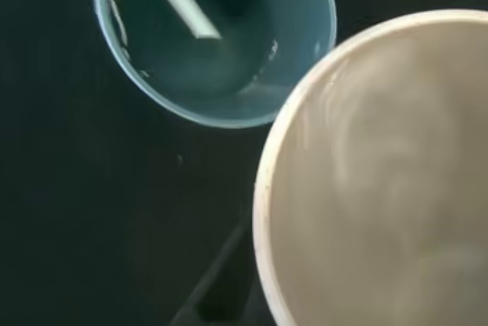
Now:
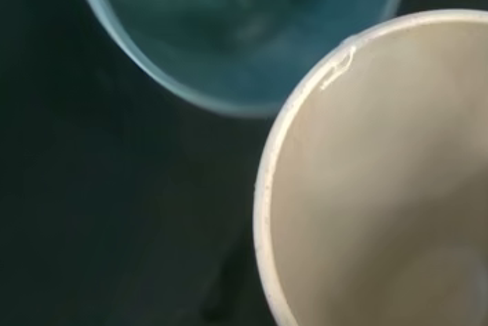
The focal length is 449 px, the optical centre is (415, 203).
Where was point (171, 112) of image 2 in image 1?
[230, 175]
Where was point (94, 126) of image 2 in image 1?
[176, 195]
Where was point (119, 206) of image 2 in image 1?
[203, 258]
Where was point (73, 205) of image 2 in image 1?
[170, 260]
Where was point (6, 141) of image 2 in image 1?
[119, 215]
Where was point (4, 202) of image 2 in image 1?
[123, 262]
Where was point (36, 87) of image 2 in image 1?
[134, 172]
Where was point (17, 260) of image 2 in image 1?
[136, 310]
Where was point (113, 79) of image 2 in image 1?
[184, 157]
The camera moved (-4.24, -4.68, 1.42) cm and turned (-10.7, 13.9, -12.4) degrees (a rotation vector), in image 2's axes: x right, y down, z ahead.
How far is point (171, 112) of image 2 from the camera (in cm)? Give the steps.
In image 1: (230, 175)
Lens distortion: small
Without the rotation = (230, 175) rotated by (10.7, -13.9, 12.4) degrees = (97, 18)
Disparity in y = 18 - 112 = -94 px
Pixels from centre = 18 - 203 = -185 px
Depth = (focal length · move down - pixels from centre · move ahead) / disparity = (449 · (-4.68) - (-185) · 1.42) / (-94) = (-2101.32 - (-262.7)) / (-94) = -1838.62 / (-94) = 19.6 cm
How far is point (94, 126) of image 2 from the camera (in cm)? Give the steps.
In image 1: (176, 195)
Lens distortion: small
Without the rotation = (176, 195) rotated by (10.7, -13.9, 12.4) degrees = (19, 23)
Disparity in y = 23 - 126 = -103 px
Pixels from centre = 23 - 203 = -180 px
Depth = (focal length · move down - pixels from centre · move ahead) / disparity = (449 · (-4.68) - (-180) · 1.42) / (-103) = (-2101.32 - (-255.6)) / (-103) = -1845.72 / (-103) = 17.9 cm
